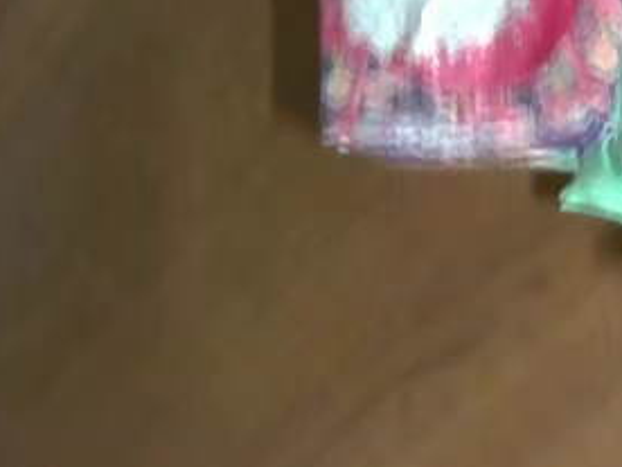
Operator: I'd like the distance from the camera to the spot at pixel 215,465.
Robot: 41.3 cm
Operator: What is the true 3D distance from the spot at pixel 255,172 to the spot at pixel 179,21?
Robot: 9.2 cm
Operator: I want the one farther from the camera, the spot at pixel 255,172 or the spot at pixel 589,113.
Robot: the spot at pixel 255,172
